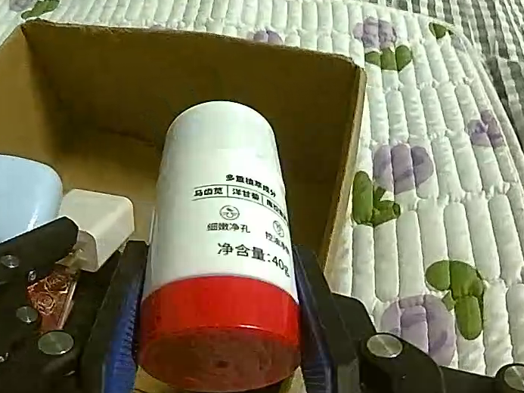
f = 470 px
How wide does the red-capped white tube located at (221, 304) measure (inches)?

About 1.3in, judging by the image.

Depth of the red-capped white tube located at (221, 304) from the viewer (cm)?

9.0cm or so.

